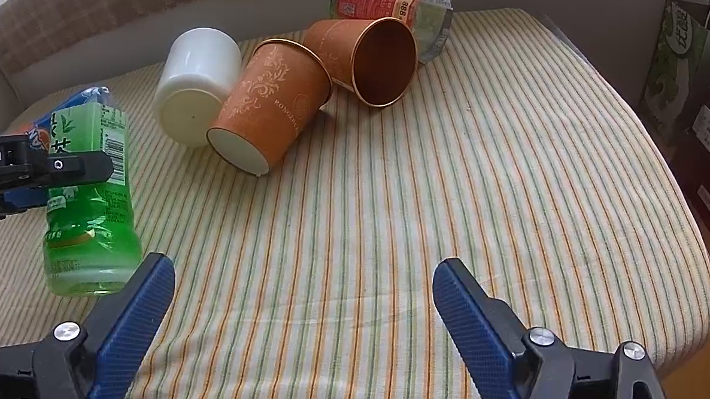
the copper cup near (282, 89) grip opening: 6 centimetres
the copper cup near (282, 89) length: 10 centimetres
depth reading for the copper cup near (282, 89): 25 centimetres
